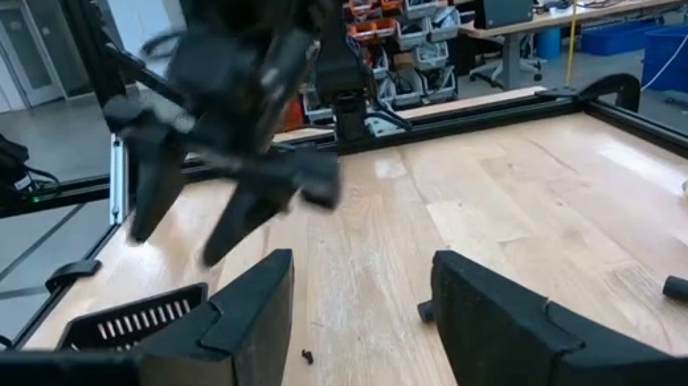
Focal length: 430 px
If you stretched a string from the spot at pixel (x=40, y=235) straight to the spot at pixel (x=49, y=225), how long would it be, in m?
Answer:
Around 0.143 m.
If you stretched a string from the spot at pixel (x=338, y=216) straight to the spot at pixel (x=343, y=155), how long would it be, in m?
Answer:
Around 0.203 m.
If you stretched a string from the spot at pixel (x=539, y=372) straight to the spot at pixel (x=140, y=70), how long would it be, in m?
Answer:
Around 0.689 m.
What distance is the spot at pixel (x=338, y=216) from the camera at, in m?
Answer:
0.522 m.
Depth to the spot at pixel (x=539, y=372), please. In m, please.
Answer:
Close to 0.064 m.
Which of the spot at pixel (x=40, y=235) and the spot at pixel (x=140, y=70) is at the greater distance from the camera?
Answer:
The spot at pixel (x=40, y=235) is more distant.
How far is the spot at pixel (x=28, y=65) from where the picture was taken, in m?
Answer:
Approximately 4.445 m.
Which one is closer up, the spot at pixel (x=343, y=155) or the spot at pixel (x=49, y=225)?
Answer:
Should be the spot at pixel (x=343, y=155).
